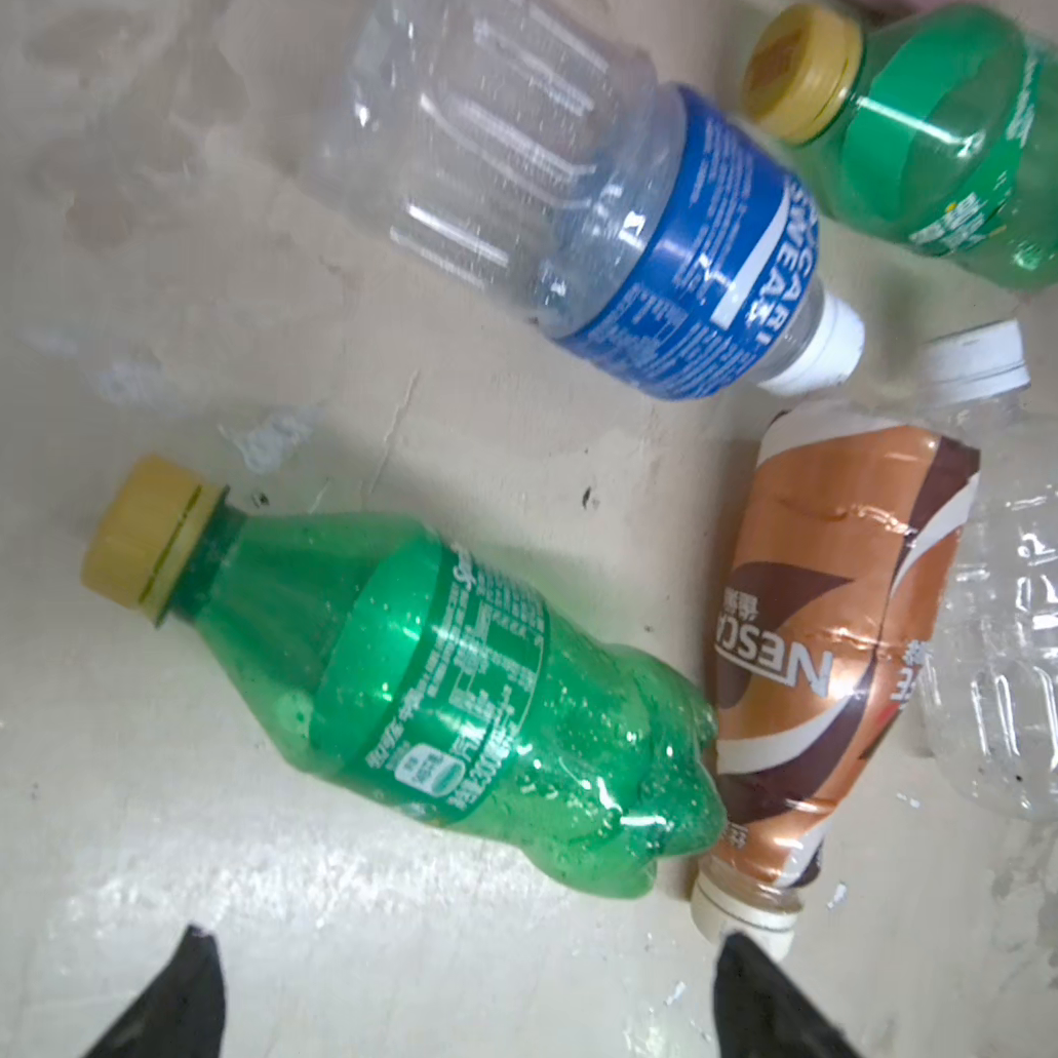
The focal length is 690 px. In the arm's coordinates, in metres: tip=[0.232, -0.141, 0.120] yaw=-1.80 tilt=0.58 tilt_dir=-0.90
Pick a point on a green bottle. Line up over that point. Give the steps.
Green bottle: pixel (414, 675)
Going straight down, the gripper lands at: (315, 760)
Error right in the image: about 0.007 m
Error up in the image: about 0.030 m
Image right, in the arm's axes = (cos(yaw), sin(yaw)) = (cos(-1.80), sin(-1.80)) = (-0.227, -0.974)
Image up, in the arm's axes = (-sin(yaw), cos(yaw)) = (0.974, -0.227)
Move = error right * image right + error up * image up = 0.007 * (-0.227, -0.974) + 0.030 * (0.974, -0.227) = (0.028, -0.014) m
New position = tip + move = (0.232, -0.141) + (0.028, -0.014) = (0.260, -0.155) m
Distance to move = sqrt(0.028^2 + (-0.014)^2) = 0.031 m
Lined up to begin with (within 0.02 m)? 0.031 >= 0.02, so no
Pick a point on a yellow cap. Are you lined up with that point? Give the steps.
Yellow cap: pixel (153, 525)
Going straight down, the gripper lands at: (315, 760)
Error right in the image: about -0.040 m
Error up in the image: about 0.058 m
Image right, in the arm's axes = (cos(yaw), sin(yaw)) = (cos(-1.80), sin(-1.80)) = (-0.227, -0.974)
Image up, in the arm's axes = (-sin(yaw), cos(yaw)) = (0.974, -0.227)
Move = error right * image right + error up * image up = -0.040 * (-0.227, -0.974) + 0.058 * (0.974, -0.227) = (0.066, 0.026) m
New position = tip + move = (0.232, -0.141) + (0.066, 0.026) = (0.298, -0.115) m
Distance to move = sqrt(0.066^2 + 0.026^2) = 0.071 m
Lined up (within 0.02 m)? 0.071 >= 0.02, so no
